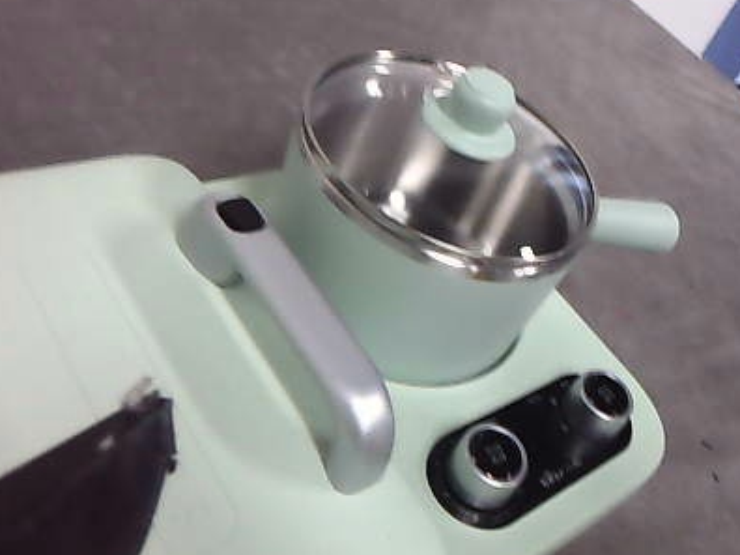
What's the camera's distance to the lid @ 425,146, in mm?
399 mm
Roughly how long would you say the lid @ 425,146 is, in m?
0.153 m
